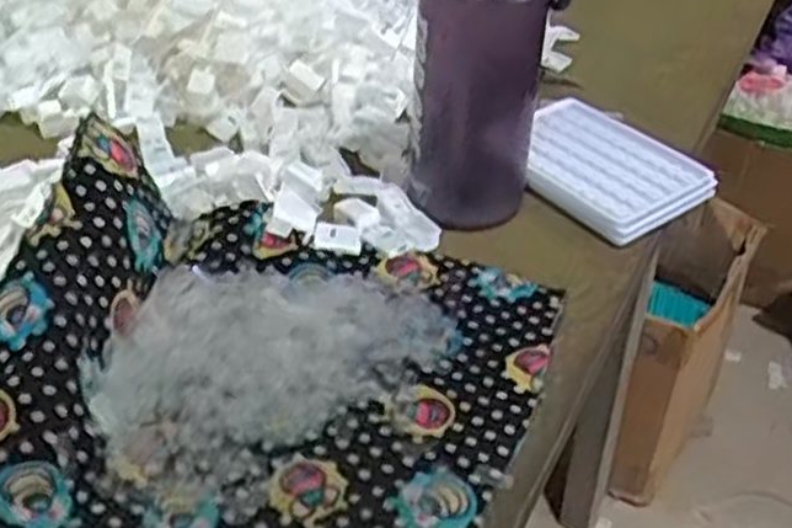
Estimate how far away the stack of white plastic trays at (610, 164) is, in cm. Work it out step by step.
Opposite edges: (535, 111), (707, 200)
Real size ≈ 12.9 cm
Size in the image = √((707 − 535)² + (200 − 111)²) = 194 px
Focal length ≈ 940 px
Distance from the camera = focal length × real size / size in the image = 940 × 12.9 / 194 = 62.5 cm
